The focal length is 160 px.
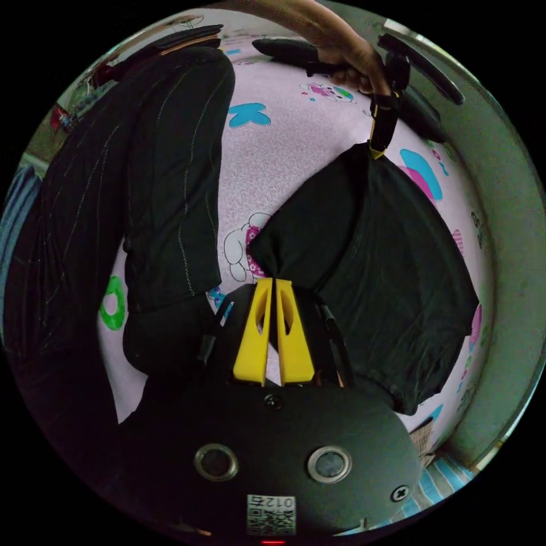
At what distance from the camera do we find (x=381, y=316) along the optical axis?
0.662ft

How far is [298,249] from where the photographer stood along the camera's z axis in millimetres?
185

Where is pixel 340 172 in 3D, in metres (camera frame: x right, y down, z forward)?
(0.102, -0.159, 0.195)

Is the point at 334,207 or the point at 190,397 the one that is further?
the point at 334,207

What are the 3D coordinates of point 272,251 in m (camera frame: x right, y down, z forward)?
(0.000, -0.030, 0.179)

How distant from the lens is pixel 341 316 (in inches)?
7.63

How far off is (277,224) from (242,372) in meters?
0.161

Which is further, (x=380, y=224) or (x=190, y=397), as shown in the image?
(x=380, y=224)

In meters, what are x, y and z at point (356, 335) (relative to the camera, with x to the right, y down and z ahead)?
(0.120, 0.082, 0.199)

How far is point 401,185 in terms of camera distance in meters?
0.196

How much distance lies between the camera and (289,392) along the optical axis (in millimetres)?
47

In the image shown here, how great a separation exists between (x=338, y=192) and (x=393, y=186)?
0.391ft

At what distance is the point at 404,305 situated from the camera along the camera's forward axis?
205 mm

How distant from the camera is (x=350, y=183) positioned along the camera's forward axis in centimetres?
19.6

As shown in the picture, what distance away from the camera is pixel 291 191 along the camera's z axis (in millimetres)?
193

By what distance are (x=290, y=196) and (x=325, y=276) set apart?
0.113 metres

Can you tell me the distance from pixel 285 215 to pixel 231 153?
127 mm

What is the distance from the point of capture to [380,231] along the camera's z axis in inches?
7.84

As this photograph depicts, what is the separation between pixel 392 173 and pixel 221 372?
0.351m

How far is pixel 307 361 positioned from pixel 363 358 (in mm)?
204

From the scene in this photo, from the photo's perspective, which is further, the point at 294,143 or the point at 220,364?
the point at 294,143
